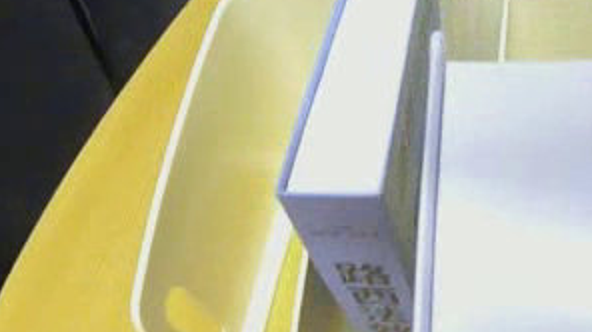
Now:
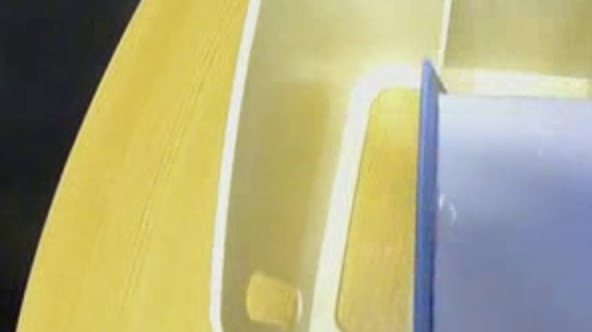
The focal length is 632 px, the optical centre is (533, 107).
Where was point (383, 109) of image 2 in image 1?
hidden
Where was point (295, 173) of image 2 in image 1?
[222, 219]
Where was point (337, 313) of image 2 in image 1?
out of view
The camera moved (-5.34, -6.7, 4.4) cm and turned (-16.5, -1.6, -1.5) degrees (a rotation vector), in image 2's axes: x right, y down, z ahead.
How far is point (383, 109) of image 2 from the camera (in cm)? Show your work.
Same point in image 1: hidden, so can't triangulate
Depth ≈ 39.8 cm
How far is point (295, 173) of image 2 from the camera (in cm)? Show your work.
Same point in image 1: (222, 219)
Lens distortion: too large to triangulate
Depth ≈ 30.4 cm
